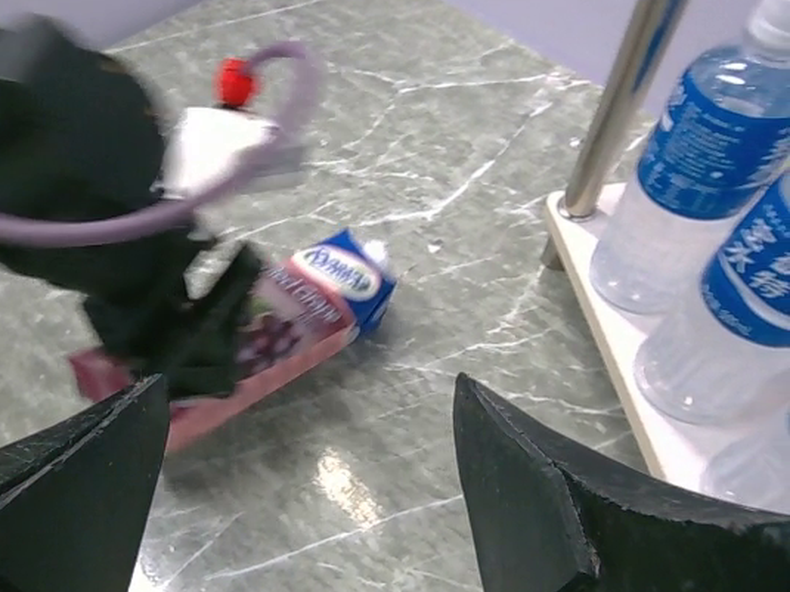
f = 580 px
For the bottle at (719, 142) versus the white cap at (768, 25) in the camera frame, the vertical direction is down.
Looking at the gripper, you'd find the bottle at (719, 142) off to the right in this shot.
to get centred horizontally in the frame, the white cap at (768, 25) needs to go left.
